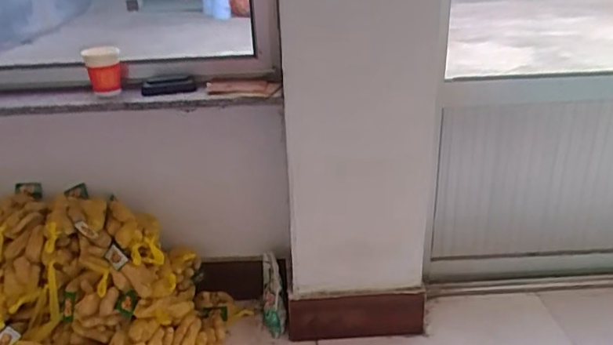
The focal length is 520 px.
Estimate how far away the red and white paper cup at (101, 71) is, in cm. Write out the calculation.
Opposite edges: (102, 46), (102, 96)
True span: about 10.9 cm
Span in the image = 96 - 46 = 50 px
Depth = focal length * true span / span in the image = 520 * 10.9 / 50 = 113.4 cm
